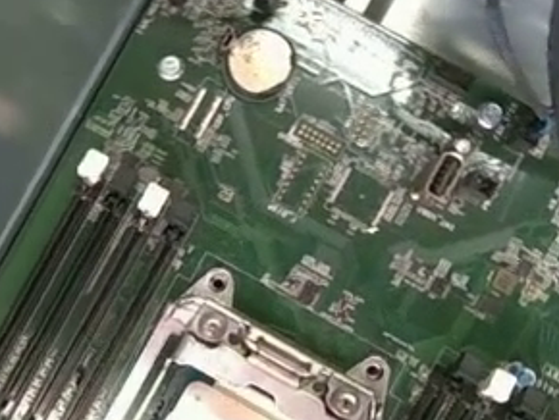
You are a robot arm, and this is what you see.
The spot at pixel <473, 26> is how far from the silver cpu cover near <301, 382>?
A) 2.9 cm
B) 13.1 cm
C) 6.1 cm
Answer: B) 13.1 cm
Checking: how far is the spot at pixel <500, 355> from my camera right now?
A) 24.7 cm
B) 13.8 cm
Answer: A) 24.7 cm
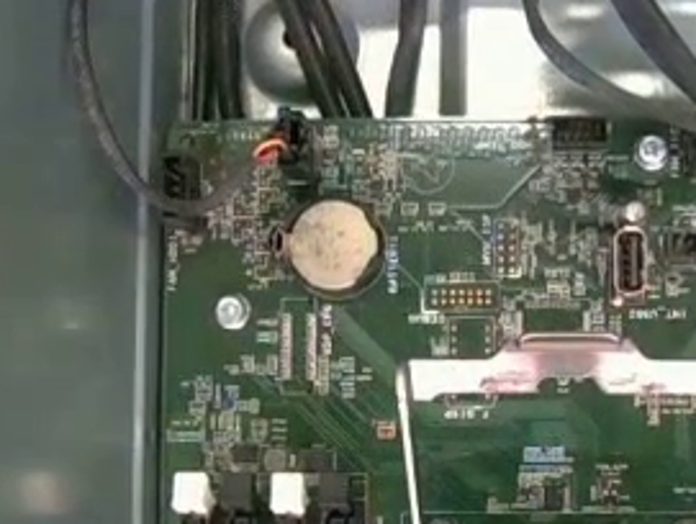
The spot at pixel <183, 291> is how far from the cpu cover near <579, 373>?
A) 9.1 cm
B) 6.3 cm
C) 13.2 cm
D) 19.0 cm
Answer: A) 9.1 cm
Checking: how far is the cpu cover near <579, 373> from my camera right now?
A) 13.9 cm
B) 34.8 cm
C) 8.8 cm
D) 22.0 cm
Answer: D) 22.0 cm
